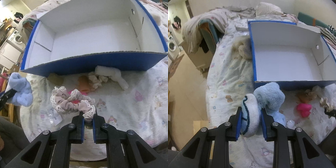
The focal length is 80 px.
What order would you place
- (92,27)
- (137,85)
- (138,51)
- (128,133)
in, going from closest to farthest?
(128,133), (138,51), (137,85), (92,27)

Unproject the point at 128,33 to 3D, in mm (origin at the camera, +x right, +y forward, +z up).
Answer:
(137, 200, 166)

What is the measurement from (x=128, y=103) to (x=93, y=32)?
0.25 metres

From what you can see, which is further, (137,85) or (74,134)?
(137,85)

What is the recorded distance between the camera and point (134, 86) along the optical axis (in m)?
0.17

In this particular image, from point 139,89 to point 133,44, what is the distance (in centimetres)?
13.5

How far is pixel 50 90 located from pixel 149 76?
28.9cm

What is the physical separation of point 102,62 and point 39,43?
24.7cm

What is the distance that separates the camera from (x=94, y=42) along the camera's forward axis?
23.8 cm

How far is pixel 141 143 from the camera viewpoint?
0.04 meters

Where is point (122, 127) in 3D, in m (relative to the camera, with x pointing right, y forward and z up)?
(0.081, 0.143, -0.092)

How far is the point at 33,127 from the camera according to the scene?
221 mm

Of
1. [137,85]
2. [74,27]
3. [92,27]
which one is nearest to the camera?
[137,85]

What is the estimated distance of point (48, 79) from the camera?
0.776 ft

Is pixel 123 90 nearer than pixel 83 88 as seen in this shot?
Yes

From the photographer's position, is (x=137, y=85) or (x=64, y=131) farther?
(x=137, y=85)

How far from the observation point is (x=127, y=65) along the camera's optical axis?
15.1 centimetres

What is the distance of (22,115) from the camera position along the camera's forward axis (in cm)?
24.9

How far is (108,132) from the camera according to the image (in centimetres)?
6.1

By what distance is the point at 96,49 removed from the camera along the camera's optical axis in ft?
0.76

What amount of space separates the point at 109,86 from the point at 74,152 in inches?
7.52

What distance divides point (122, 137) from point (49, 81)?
10.63 inches

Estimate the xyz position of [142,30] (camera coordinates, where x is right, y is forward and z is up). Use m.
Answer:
(0.146, 0.138, 0.141)
